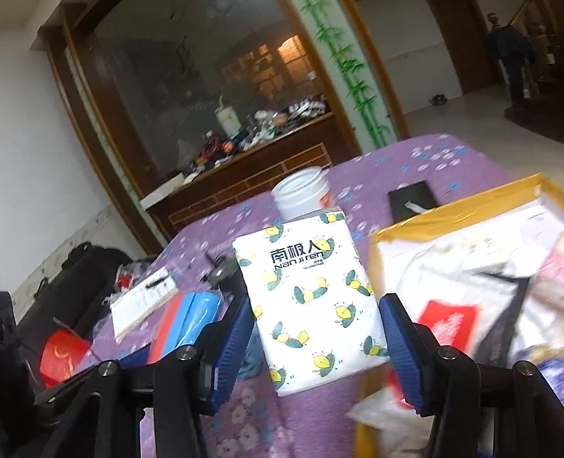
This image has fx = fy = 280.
How much distance lies between the yellow-rimmed cardboard box at <454, 212> and the lemon-printed white tissue pack at <314, 304>, point to point?

Roughly 25.2 centimeters.

Distance from camera: which is greater, the point at <494, 398> or the yellow-rimmed cardboard box at <454, 212>?

The yellow-rimmed cardboard box at <454, 212>.

What's the distance to the lemon-printed white tissue pack at <314, 304> from the camera position?

Roughly 10.8 centimeters.

I'd like to know which is nearer the camera: the point at <458, 66> or the point at <284, 54>.

The point at <284, 54>.

